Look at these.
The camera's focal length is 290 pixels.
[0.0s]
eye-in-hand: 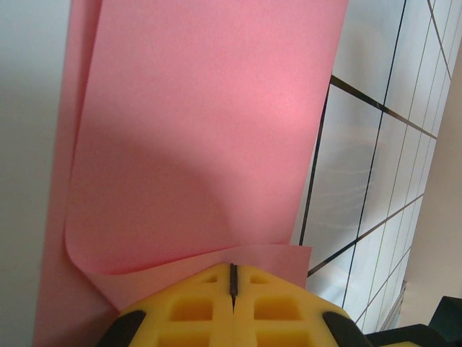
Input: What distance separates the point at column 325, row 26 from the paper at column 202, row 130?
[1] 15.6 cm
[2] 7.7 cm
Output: 2
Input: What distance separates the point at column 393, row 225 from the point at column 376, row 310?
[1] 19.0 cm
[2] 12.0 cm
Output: 2
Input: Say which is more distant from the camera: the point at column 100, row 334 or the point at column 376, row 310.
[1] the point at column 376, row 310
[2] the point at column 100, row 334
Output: 1
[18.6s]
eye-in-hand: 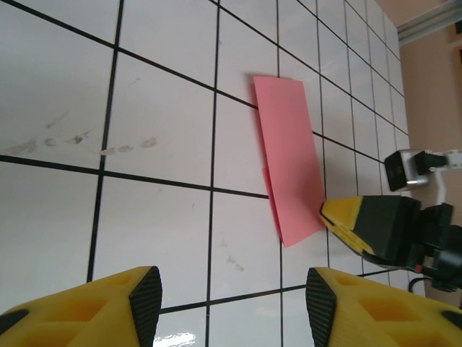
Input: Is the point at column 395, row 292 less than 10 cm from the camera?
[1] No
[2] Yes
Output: 2
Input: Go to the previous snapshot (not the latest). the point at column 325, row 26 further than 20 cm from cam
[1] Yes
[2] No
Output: 2
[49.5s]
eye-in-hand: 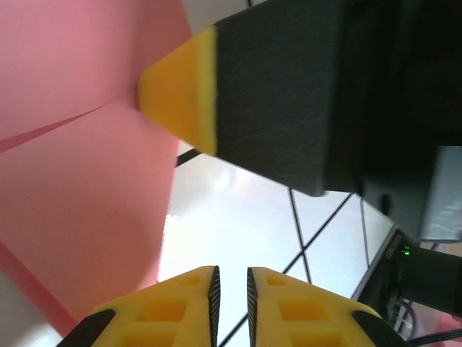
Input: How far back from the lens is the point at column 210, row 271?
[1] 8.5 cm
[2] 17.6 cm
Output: 1
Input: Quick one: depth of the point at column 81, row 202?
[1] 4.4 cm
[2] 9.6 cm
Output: 2
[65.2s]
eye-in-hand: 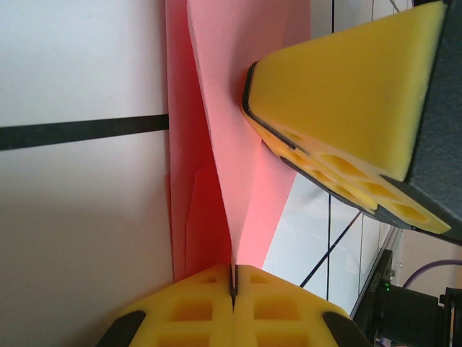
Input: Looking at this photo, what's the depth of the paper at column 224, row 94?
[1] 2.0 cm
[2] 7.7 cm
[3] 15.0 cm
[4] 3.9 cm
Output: 2
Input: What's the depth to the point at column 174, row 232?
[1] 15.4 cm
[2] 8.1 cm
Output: 2
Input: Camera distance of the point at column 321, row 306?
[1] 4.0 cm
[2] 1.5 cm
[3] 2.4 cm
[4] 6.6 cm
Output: 4
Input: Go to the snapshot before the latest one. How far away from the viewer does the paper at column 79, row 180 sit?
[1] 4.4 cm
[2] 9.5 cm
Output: 2
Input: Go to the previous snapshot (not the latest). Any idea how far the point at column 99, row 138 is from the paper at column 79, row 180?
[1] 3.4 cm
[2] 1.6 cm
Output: 2
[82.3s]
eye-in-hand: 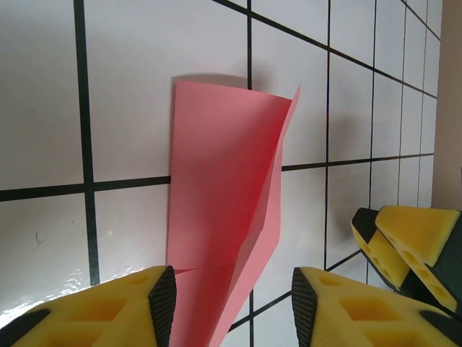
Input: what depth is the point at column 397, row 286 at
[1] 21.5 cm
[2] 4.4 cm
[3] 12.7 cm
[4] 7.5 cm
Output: 1
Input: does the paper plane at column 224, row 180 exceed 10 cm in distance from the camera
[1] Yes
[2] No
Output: 1
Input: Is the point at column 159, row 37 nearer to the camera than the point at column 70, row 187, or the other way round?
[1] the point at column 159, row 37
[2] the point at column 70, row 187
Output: 2
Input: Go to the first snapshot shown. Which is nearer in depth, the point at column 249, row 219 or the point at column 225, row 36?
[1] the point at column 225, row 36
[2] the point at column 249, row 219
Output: 1
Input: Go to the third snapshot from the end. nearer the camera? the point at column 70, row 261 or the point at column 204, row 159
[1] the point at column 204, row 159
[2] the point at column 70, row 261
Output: 2
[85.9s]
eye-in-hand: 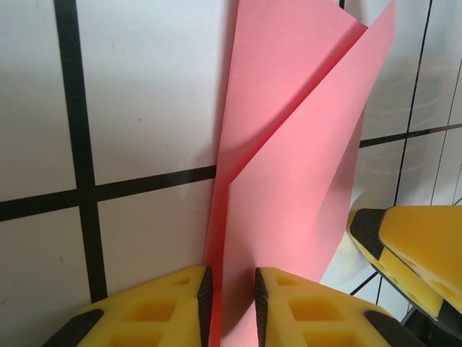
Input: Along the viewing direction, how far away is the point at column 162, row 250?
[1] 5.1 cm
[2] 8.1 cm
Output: 2
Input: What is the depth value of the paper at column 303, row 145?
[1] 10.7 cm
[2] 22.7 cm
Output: 1
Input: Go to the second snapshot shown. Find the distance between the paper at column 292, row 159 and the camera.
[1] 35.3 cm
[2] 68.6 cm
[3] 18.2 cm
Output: 1
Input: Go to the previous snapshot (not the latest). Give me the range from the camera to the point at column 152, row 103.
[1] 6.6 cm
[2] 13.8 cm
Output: 2
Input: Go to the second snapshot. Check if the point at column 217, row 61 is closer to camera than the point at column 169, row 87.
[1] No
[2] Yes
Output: 1
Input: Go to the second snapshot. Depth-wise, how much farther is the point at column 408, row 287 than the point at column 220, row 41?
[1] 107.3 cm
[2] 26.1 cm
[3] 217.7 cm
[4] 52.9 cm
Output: 2
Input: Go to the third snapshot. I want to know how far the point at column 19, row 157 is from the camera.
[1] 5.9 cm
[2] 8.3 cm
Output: 2
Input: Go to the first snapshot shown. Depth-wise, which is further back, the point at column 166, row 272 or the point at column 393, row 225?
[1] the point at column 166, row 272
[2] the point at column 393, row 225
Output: 2
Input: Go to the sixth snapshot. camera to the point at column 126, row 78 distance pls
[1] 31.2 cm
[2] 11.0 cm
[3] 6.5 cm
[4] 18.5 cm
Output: 3
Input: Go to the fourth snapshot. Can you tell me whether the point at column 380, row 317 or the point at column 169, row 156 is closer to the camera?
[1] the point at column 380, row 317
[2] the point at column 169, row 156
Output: 2
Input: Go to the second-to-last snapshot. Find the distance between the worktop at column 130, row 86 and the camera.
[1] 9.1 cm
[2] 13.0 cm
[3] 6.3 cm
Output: 2
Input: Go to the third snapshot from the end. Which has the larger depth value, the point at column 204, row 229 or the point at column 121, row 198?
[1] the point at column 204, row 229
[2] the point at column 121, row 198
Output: 1
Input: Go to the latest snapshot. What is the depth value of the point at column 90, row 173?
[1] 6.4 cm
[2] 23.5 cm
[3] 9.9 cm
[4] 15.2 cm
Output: 1
